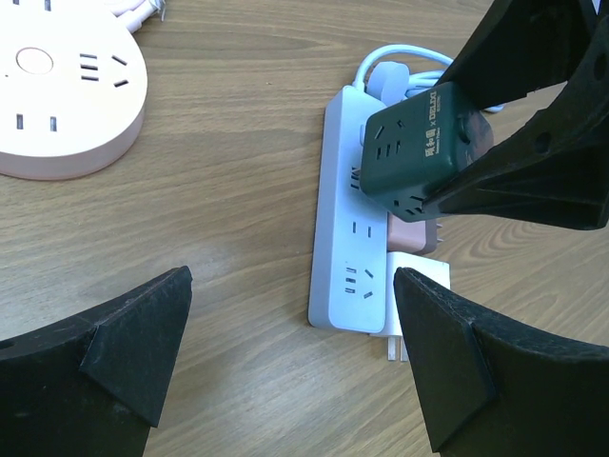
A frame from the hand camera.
In a NumPy image array indexed as img[row, col] with row 0 at the top, is the row index of the round pink socket hub @ x=57, y=95 smaller than that of the white adapter @ x=431, y=268?
[A] no [B] yes
B
If a level laser beam moves upward across the image from its bottom, which of the white adapter @ x=431, y=268 or the round pink socket hub @ x=57, y=95 does it cross first?
[A] the white adapter [B] the round pink socket hub
A
If this photo were flipped left to right, which half would the white adapter @ x=431, y=268 appear in, left or right?
[A] left [B] right
A
When painting this scene from back to front, would the white adapter @ x=431, y=268 be painted after the round pink socket hub @ x=57, y=95?
[A] yes [B] no
B
Trading the positions of the round pink socket hub @ x=57, y=95 and the white adapter @ x=431, y=268, which of them, the round pink socket hub @ x=57, y=95 or the white adapter @ x=431, y=268, moves to the right?
[A] the white adapter [B] the round pink socket hub
B
If I drag the green cube @ x=423, y=153 straight toward the round pink socket hub @ x=57, y=95, which way does it move in the image, right or left?
[A] right [B] left
B
